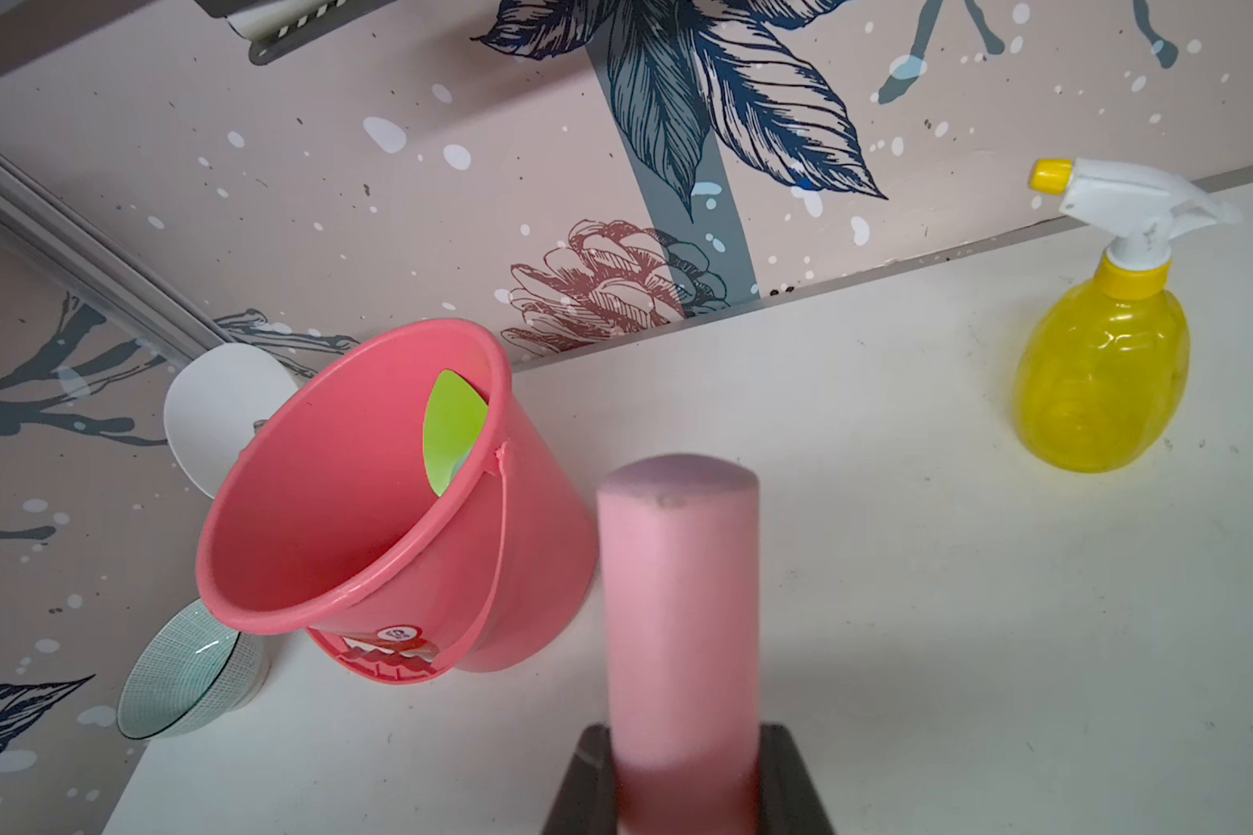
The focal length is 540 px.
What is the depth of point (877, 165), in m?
0.516
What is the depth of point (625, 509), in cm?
7.6
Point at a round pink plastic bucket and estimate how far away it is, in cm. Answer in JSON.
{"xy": [423, 583], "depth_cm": 30.0}
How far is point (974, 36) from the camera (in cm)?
44.4
